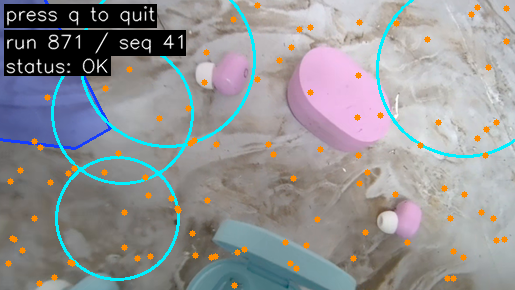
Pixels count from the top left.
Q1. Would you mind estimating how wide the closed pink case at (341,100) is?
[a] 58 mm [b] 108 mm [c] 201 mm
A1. a

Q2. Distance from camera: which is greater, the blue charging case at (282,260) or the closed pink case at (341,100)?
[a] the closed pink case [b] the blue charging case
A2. a

